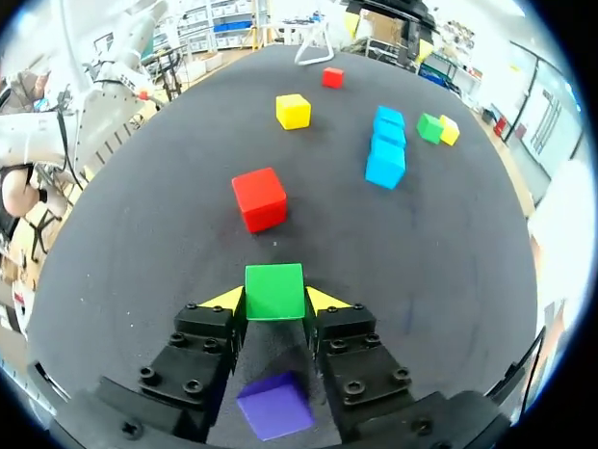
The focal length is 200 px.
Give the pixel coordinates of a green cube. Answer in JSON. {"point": [275, 290]}
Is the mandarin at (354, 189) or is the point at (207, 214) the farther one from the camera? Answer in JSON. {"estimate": null}
